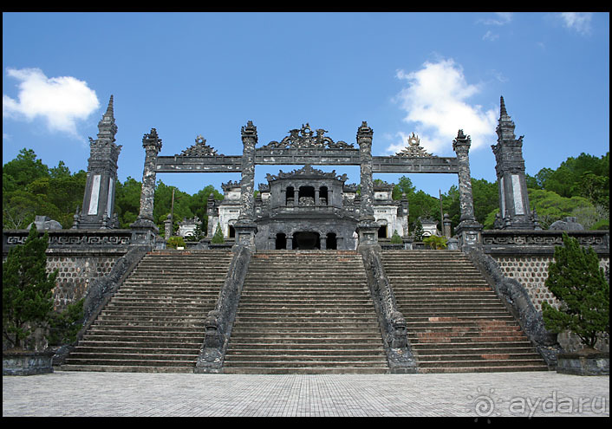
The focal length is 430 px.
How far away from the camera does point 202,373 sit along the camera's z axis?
31.8 ft

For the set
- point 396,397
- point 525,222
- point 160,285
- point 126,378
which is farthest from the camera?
point 525,222

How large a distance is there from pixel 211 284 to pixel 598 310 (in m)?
10.5

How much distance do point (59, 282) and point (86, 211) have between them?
229 inches

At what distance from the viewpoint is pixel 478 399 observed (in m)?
6.13

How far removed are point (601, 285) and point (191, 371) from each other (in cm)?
928

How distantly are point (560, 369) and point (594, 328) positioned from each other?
125 cm

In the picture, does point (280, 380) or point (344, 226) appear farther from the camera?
point (344, 226)

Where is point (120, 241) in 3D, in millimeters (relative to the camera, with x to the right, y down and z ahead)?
(-7218, 1048, 16594)

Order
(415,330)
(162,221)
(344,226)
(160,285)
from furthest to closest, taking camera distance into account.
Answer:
(162,221) → (344,226) → (160,285) → (415,330)

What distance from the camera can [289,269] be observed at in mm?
15445

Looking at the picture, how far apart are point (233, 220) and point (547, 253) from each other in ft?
94.0

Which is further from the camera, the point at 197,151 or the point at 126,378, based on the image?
the point at 197,151

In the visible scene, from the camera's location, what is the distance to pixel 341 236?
103 feet

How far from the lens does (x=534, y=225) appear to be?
66.6 ft

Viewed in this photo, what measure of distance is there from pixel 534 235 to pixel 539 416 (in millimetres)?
12780

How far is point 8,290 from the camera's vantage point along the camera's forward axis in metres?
9.07

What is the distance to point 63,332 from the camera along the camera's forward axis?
32.9 ft

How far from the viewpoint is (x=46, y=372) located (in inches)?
362

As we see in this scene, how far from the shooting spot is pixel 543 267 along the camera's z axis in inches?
615

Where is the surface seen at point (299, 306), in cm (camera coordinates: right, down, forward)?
(-20, 277, 1281)

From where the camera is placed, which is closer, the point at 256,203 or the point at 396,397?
the point at 396,397

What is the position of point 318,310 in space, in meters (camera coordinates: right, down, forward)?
(0.37, 2.83, 12.52)
